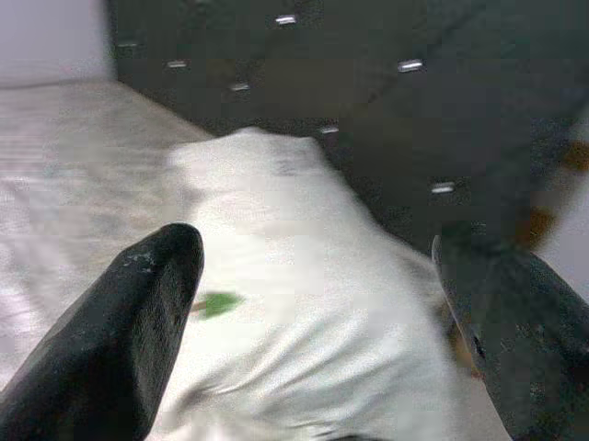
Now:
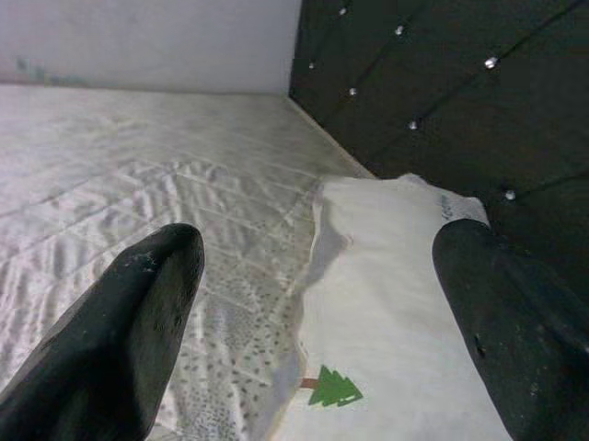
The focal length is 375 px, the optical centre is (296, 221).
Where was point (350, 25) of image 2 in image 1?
out of view
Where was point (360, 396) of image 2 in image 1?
[243, 301]
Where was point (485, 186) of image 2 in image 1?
[310, 125]
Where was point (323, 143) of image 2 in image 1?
[162, 119]
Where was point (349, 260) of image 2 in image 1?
[210, 207]
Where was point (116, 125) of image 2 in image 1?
out of view
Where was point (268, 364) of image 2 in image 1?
hidden
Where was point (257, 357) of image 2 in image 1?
hidden
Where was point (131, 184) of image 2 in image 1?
out of view
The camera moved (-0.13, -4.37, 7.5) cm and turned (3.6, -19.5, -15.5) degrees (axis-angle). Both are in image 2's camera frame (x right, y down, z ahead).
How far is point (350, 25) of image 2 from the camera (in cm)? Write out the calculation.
Same point in image 1: out of view, so can't triangulate
Estimated depth ≈ 101.0 cm
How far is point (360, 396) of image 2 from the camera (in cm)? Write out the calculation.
Same point in image 1: (243, 301)
Lens distortion: small
Without the rotation = (243, 301) rotated by (-3.6, 19.5, 15.5) degrees = (347, 326)
Parallax in y = 326 − 396 = -70 px
Pixels from centre = 326 − 221 = 105 px
Depth = (focal length × move down − pixels from centre × move ahead) / parallax = (375 × (-4.37) − 105 × 7.5) / (-70) = (-1638.75 − 787.5) / (-70) = -2426.25 / (-70) = 34.7 cm
